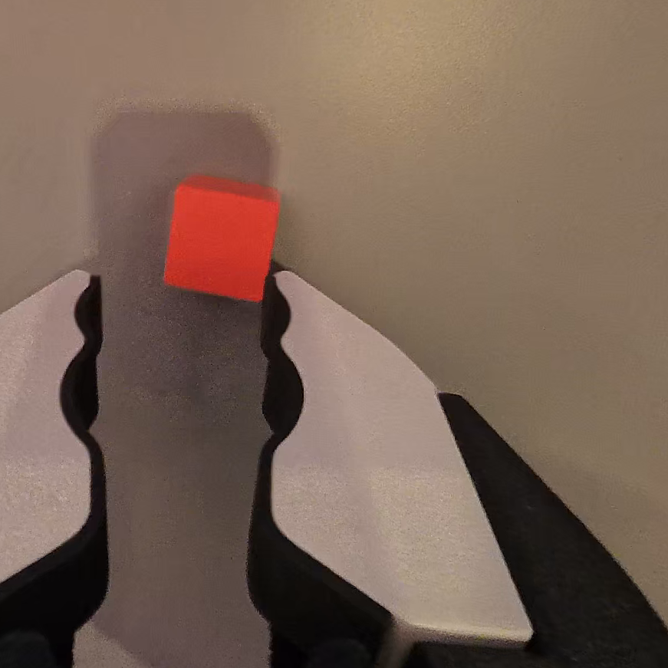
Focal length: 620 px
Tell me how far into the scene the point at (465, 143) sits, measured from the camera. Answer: Approximately 168 millimetres.
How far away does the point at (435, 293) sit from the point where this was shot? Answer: Approximately 181 millimetres.
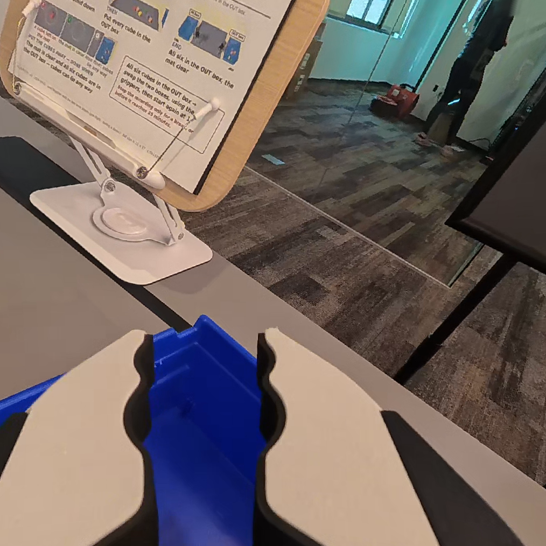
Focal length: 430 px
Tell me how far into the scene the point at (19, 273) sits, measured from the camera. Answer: Approximately 448 millimetres.
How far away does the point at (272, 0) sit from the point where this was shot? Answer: Approximately 411 millimetres.
